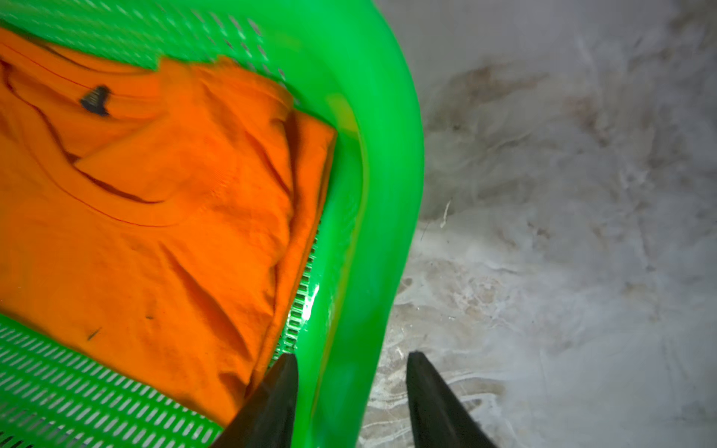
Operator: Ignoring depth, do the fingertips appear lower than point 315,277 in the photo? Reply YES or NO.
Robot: YES
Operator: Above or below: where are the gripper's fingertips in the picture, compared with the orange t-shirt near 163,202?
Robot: below
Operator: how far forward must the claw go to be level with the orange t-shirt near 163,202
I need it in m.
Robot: approx. 0.086m
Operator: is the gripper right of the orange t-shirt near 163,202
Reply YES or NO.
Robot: YES
